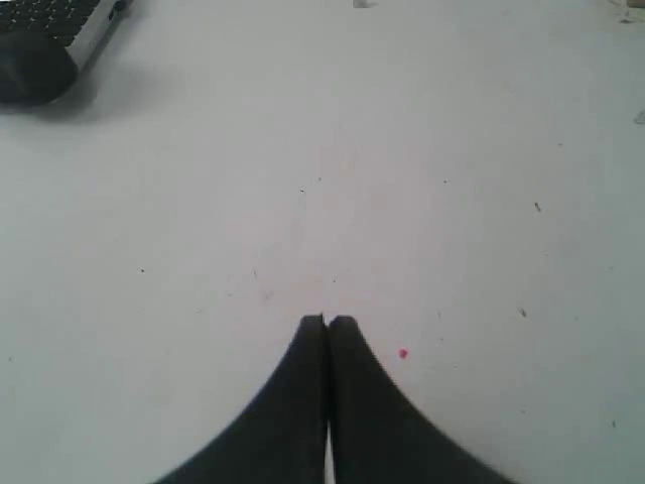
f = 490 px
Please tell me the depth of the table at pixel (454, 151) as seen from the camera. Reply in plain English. The camera sees the table at pixel (454, 151) at a depth of 0.337 m.
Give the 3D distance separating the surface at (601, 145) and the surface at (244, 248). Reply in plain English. The estimated distance from the surface at (244, 248) to the surface at (601, 145) is 0.242 m.
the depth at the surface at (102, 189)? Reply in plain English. The distance between the lens and the surface at (102, 189) is 0.335 m.
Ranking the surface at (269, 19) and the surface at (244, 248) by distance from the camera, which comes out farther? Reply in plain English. Out of the surface at (269, 19) and the surface at (244, 248), the one further from the camera is the surface at (269, 19).
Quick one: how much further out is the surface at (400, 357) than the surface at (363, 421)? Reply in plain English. From the camera, the surface at (400, 357) is more distant than the surface at (363, 421) by 0.164 m.
